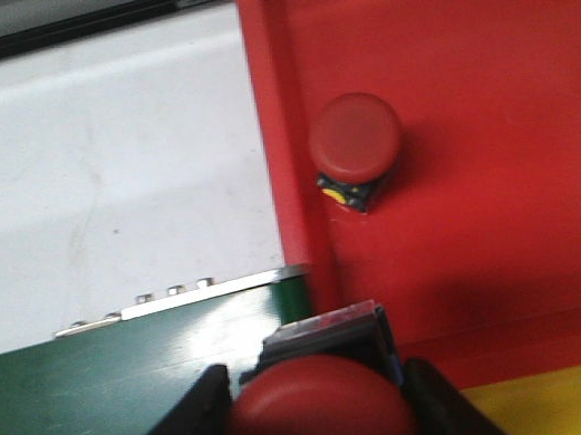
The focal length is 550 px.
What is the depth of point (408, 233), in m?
0.294
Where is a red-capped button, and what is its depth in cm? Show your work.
Pixel: (356, 133)
Edges: (309, 138), (399, 138)
Apparent span = 399 - 309 = 90 px
Real span: about 3.7 cm
Depth = focal length * real span / apparent span = 550 * 3.7 / 90 = 22.6 cm
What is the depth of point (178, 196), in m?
0.312
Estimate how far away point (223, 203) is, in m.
0.309
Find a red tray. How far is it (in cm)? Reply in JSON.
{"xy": [514, 248], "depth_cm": 28.8}
